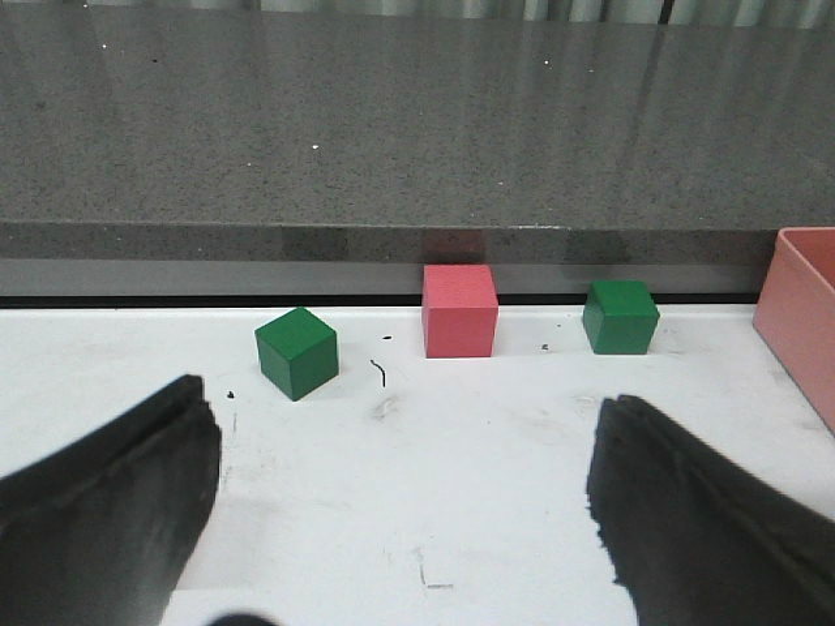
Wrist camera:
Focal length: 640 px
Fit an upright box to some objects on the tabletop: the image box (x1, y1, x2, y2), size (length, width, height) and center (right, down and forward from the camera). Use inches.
- green cube: [254, 308, 338, 402], [2.0, 2.0, 2.0], [-4.0, 1.5, 21.0] in
- red block: [423, 265, 498, 357], [2.4, 2.2, 2.4], [1.4, 0.1, 22.6] in

